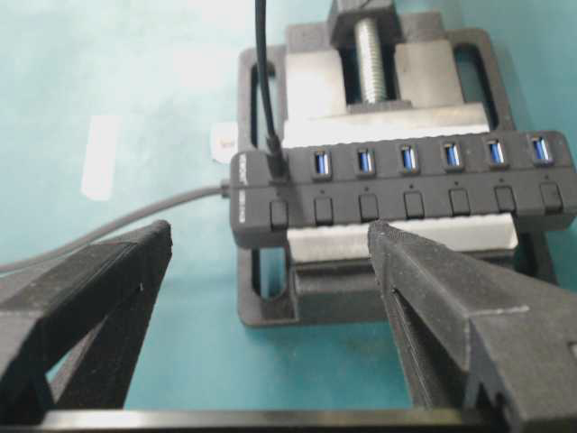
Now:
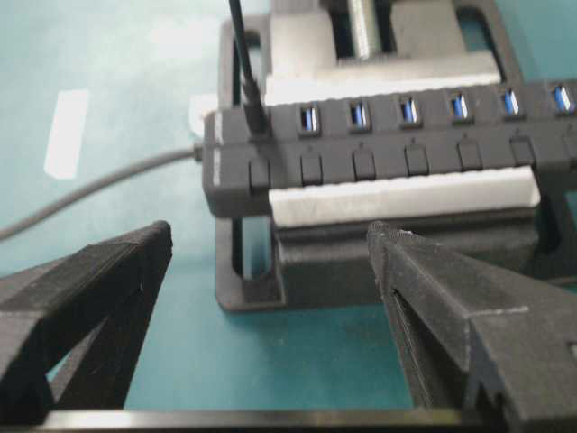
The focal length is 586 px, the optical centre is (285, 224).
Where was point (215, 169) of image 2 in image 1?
[241, 208]
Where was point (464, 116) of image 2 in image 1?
[456, 164]
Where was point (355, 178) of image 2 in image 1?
[361, 219]
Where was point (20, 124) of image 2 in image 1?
[57, 146]
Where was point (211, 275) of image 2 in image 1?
[233, 292]
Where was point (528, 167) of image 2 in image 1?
[509, 214]
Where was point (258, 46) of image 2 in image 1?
[273, 77]
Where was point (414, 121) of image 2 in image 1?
[413, 167]
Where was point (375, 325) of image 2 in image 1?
[375, 340]
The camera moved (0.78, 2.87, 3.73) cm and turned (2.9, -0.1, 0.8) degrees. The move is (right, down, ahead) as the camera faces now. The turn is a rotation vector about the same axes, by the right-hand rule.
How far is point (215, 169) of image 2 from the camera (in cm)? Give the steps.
Match in image 1: (241, 208)
Lens distortion: small
Without the rotation = (241, 208) rotated by (-2.9, 0.1, -0.8) degrees = (242, 238)
Shift in y = 238 - 169 = 69 px
Pixels from centre = 238 - 224 = 14 px
Depth = (focal length * move down - pixels from centre * move ahead) / shift = (586 * 2.87 - 14 * 3.73) / 69 = (1681.82 - 52.22) / 69 = 1629.6 / 69 = 23.6 cm
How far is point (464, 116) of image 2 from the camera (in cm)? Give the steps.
Match in image 1: (456, 164)
Lens distortion: small
Without the rotation = (456, 164) rotated by (-2.9, 0.1, -0.8) degrees = (456, 191)
Shift in y = 191 - 116 = 75 px
Pixels from centre = 191 - 224 = -33 px
Depth = (focal length * move down - pixels from centre * move ahead) / shift = (586 * 2.87 - (-33) * 3.73) / 75 = (1681.82 - (-123.09)) / 75 = 1804.91 / 75 = 24.1 cm
